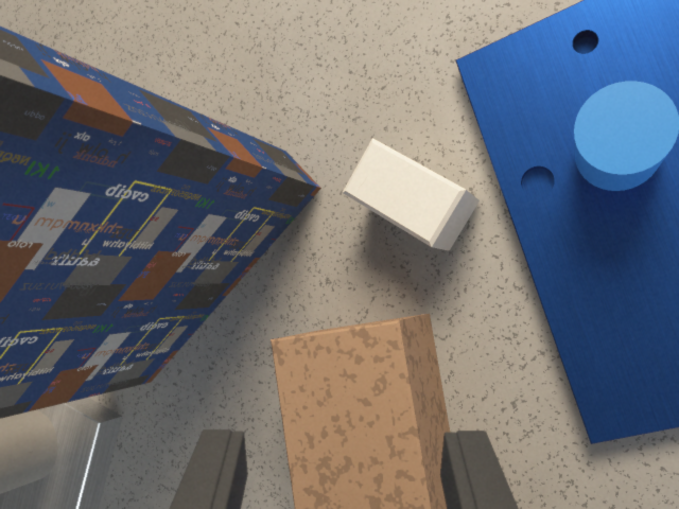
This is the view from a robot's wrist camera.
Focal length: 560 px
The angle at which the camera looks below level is 67°.
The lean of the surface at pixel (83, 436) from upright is 90°.
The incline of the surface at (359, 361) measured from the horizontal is 0°.
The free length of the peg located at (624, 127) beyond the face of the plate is 0.03 m.
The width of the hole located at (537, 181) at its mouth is 0.01 m.
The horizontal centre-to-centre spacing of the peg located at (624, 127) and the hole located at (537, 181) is 0.03 m.
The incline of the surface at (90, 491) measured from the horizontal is 90°.
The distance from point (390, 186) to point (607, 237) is 0.08 m.
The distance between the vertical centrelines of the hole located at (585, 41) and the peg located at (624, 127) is 0.04 m.
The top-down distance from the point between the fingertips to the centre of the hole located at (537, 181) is 0.07 m.
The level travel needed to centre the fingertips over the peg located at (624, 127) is 0.09 m.
